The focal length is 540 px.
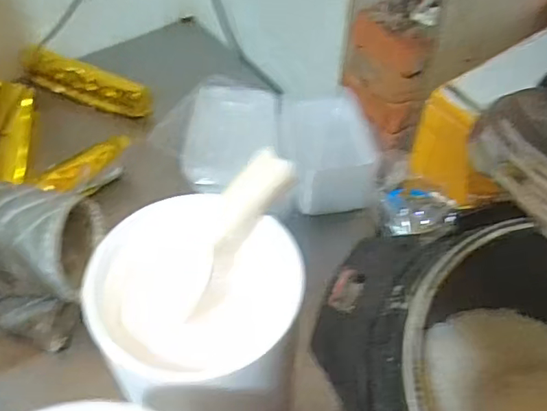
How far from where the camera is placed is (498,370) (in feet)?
1.495

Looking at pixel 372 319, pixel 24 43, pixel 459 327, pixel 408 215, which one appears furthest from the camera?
pixel 24 43

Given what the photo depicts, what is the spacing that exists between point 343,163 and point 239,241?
0.305 m

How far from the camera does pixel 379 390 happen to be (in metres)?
0.357

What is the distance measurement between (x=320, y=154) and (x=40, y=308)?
38.6cm

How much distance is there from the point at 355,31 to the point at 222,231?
1.389 feet

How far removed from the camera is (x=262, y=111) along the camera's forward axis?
77.0cm

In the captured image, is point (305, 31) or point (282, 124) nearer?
point (282, 124)

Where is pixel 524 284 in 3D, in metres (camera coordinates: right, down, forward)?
(0.297, 0.094, 0.623)

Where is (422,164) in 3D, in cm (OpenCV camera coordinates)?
(19.9, -5.5, 71.3)

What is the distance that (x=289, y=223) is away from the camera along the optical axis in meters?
0.769

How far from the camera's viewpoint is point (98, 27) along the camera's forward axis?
3.159 ft

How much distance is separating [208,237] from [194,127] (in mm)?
332

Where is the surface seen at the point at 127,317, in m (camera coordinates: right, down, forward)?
(-0.116, 0.089, 0.439)

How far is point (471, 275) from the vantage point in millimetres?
679

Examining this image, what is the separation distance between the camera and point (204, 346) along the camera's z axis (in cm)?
42.5

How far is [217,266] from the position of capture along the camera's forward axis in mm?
439

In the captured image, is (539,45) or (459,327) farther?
(539,45)

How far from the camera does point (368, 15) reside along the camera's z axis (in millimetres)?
707

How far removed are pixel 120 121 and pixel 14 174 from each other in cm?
22.3

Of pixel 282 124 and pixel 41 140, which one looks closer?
pixel 282 124

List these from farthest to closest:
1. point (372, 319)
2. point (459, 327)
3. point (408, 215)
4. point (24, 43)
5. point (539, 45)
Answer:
point (24, 43) → point (539, 45) → point (408, 215) → point (459, 327) → point (372, 319)

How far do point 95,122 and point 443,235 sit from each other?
2.280 ft
